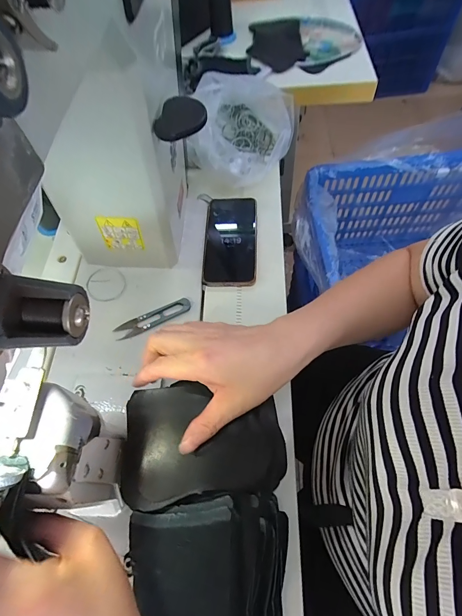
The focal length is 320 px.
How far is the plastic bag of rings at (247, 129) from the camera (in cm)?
50.8
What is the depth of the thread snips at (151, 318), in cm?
42.3
